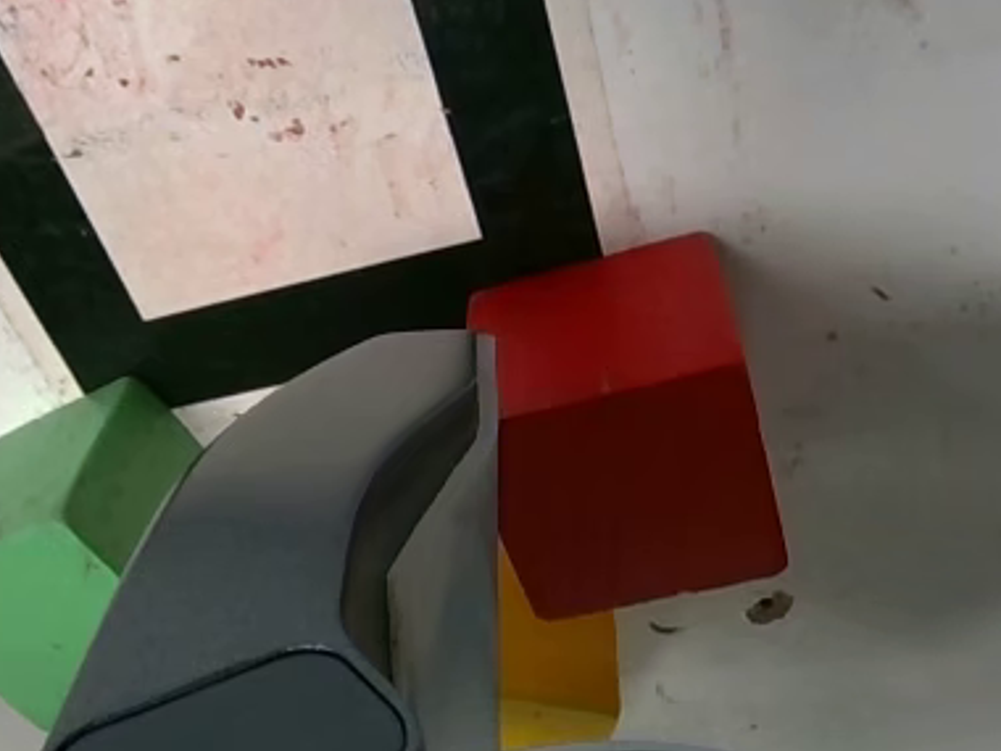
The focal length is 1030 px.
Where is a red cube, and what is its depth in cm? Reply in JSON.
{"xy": [599, 478], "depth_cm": 14.2}
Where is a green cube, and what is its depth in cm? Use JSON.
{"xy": [11, 575], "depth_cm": 16.3}
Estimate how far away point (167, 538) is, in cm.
8.8
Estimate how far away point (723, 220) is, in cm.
16.0
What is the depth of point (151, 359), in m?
0.182
